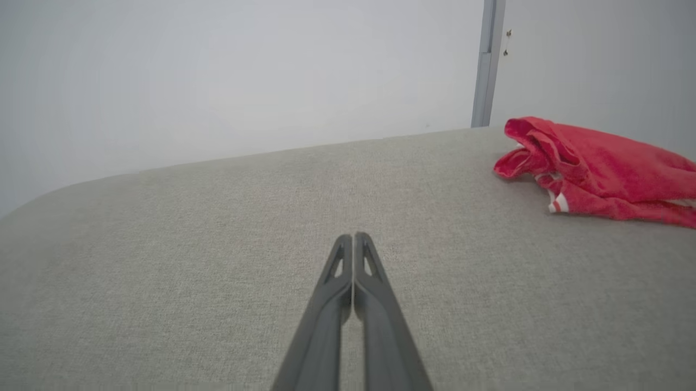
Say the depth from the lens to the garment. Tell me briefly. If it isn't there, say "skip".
That's 9.9 inches.

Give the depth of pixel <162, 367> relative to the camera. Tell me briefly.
Approximately 7.5 inches.

